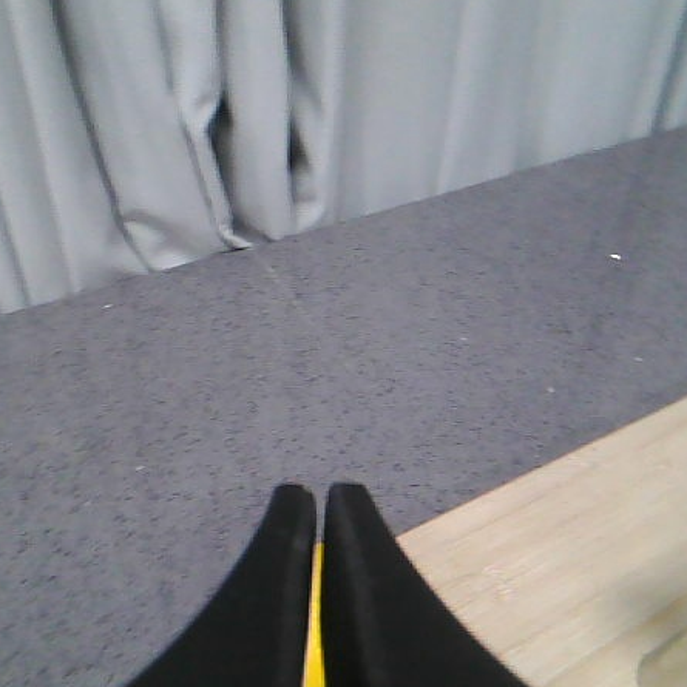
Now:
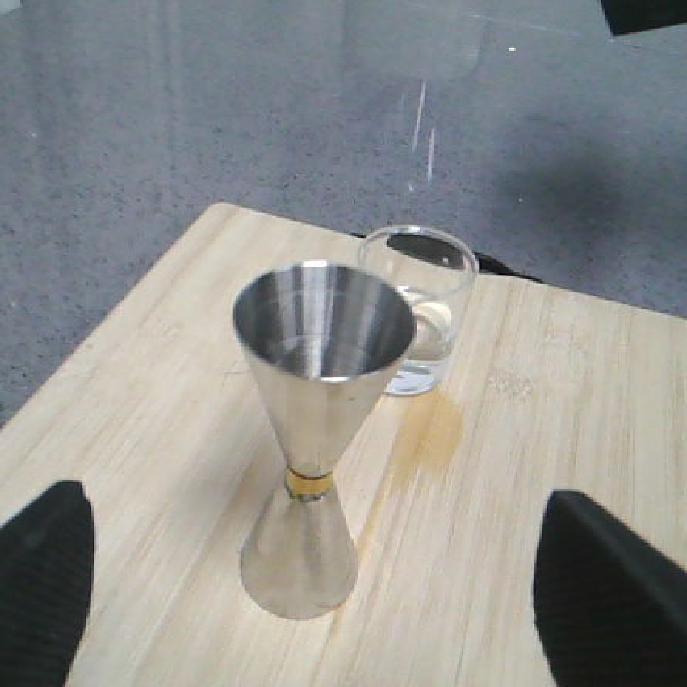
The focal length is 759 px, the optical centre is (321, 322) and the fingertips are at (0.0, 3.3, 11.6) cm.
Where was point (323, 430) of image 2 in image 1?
out of view
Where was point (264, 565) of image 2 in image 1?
[657, 674]
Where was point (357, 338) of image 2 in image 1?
out of view
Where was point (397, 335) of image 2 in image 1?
out of view
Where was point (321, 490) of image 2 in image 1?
out of view
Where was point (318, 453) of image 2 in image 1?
out of view
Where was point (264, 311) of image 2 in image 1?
out of view
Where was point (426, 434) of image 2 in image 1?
out of view
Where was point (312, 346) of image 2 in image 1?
out of view
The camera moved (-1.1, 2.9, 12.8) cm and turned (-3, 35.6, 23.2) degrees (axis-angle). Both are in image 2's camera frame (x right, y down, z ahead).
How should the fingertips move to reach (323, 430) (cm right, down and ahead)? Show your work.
Same point in image 1: out of view, so can't triangulate
Depth by eye ≈ 19.8 cm
Right of the camera = (x − centre x) × depth ÷ focal length = (323 − 321) × 19.8 ÷ 759 = 0.1 cm
Down from the camera = (y − centre y) × depth ÷ focal length = (430 − 322) × 19.8 ÷ 759 = 2.8 cm
Offset = (right, down, depth) − fingertips = (0.1, 2.8, 19.8) − (0.0, 3.3, 11.6) = (0.1, -0.5, 8.2) cm
Is that point where the fingertips would close? no
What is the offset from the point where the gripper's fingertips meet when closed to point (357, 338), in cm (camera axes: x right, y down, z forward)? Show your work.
Same point in image 1: out of view, so can't triangulate
Depth by eye ≈ 20.8 cm
Right of the camera = (x − centre x) × depth ÷ focal length = (357 − 321) × 20.8 ÷ 759 = 1.0 cm
Down from the camera = (y − centre y) × depth ÷ focal length = (338 − 322) × 20.8 ÷ 759 = 0.4 cm
Offset = (right, down, depth) − fingertips = (1.0, 0.4, 20.8) − (0.0, 3.3, 11.6) = (1.0, -2.9, 9.2) cm
Is that point where the fingertips would close? no
